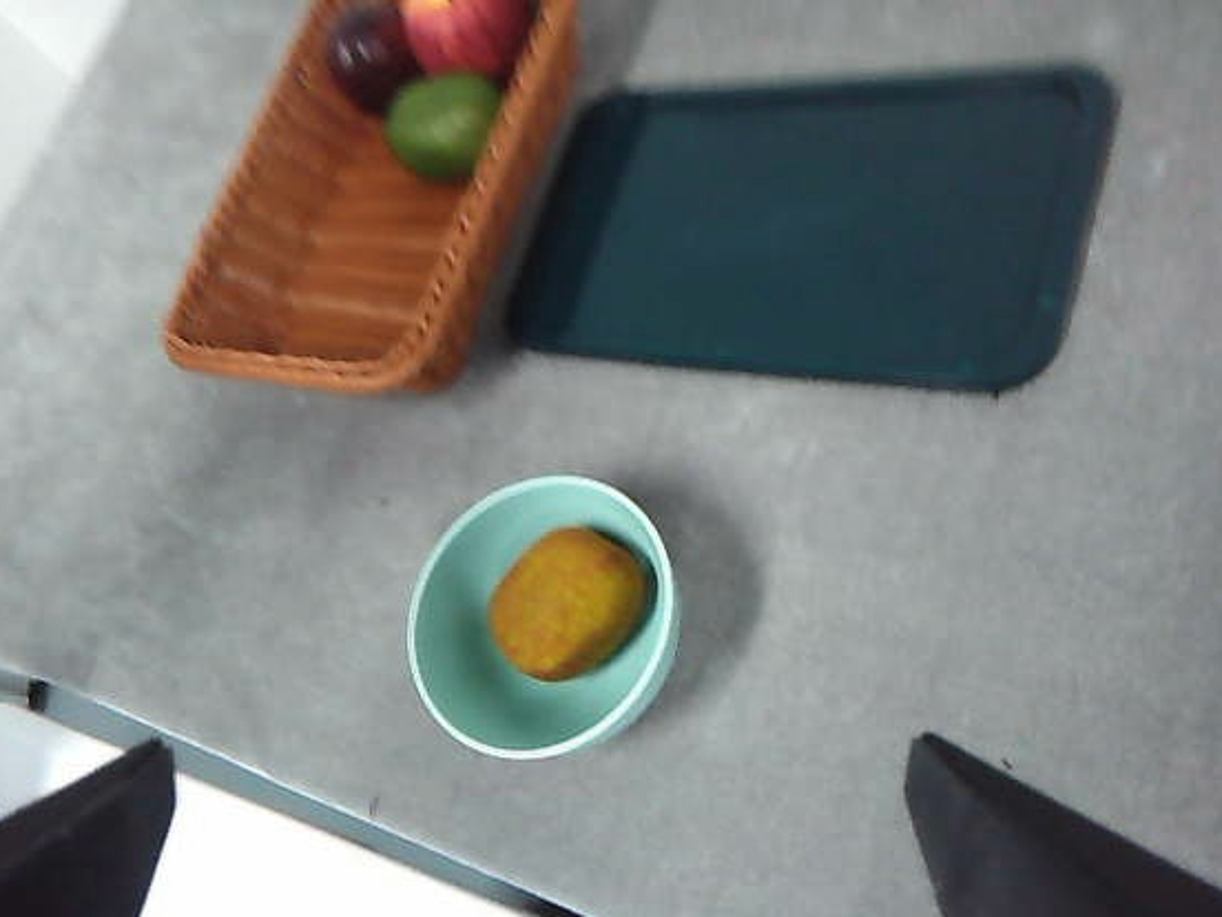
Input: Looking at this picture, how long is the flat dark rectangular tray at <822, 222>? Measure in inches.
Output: 10.7 inches
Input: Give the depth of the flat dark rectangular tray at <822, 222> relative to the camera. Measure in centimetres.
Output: 47.4 centimetres
